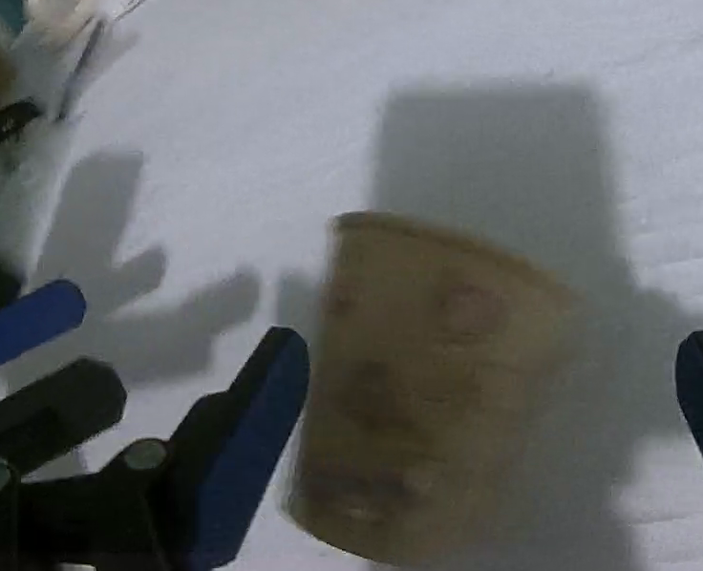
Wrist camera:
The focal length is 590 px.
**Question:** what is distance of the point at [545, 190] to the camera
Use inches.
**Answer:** 8.1

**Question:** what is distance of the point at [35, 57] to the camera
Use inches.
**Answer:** 20.4

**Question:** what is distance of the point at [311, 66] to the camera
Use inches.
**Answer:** 11.9

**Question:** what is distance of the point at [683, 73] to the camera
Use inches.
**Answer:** 7.6

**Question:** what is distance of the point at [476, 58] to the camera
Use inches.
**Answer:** 9.8

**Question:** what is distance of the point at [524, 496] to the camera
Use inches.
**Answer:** 6.8

